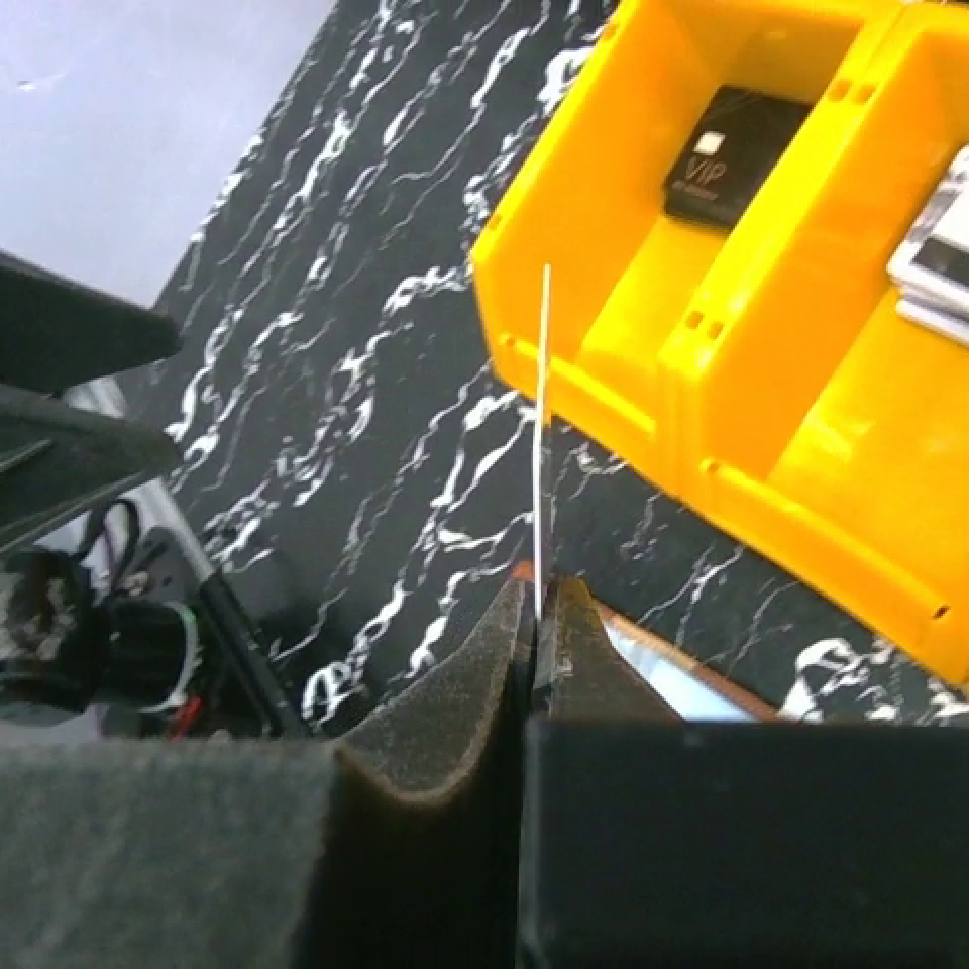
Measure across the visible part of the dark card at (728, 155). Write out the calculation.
Real span ~ 6.2 cm
Edge pixels: (688, 221), (766, 96)
Span in the image = sqrt((766 - 688)**2 + (221 - 96)**2) = 147 px
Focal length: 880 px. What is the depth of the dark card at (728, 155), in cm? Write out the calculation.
Distance = focal length * real span / span in the image = 880 * 6.2 / 147 = 37.1 cm
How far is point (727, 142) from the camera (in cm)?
38.3
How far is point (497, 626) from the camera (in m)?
0.114
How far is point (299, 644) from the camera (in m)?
0.483
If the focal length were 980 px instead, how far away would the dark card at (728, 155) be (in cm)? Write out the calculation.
Distance = focal length * real span / span in the image = 980 * 6.2 / 147 = 41.3 cm
